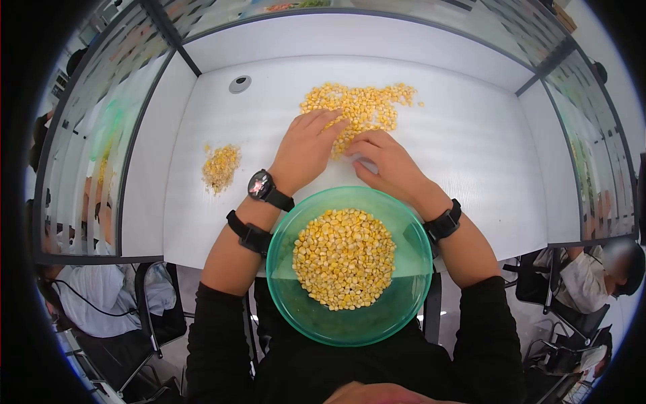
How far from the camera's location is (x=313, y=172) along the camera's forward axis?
316 millimetres

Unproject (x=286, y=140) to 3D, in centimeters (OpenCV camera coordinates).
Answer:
(-8.3, -9.3, 30.9)

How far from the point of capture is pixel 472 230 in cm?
29.8

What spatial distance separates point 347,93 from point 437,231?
321 millimetres

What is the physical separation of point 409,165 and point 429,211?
7.9 cm

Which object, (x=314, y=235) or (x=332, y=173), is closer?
(x=314, y=235)

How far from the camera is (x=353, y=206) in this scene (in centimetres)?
32.9

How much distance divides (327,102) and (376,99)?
10.3cm

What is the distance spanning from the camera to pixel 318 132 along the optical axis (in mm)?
304

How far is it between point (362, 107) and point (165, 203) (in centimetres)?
48.2

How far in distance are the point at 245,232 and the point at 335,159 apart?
0.200 metres

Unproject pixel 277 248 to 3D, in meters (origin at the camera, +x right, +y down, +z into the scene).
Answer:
(-0.086, 0.066, 0.271)

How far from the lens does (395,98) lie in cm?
39.4

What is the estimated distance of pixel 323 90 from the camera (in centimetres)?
38.9

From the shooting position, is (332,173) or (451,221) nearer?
(451,221)

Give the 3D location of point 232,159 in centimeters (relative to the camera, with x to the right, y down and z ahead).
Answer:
(-20.8, -7.8, 35.9)

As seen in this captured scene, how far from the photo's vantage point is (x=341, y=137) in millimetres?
373

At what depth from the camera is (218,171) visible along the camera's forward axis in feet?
1.154

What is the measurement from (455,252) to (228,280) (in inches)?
14.12

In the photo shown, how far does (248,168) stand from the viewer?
36.5cm
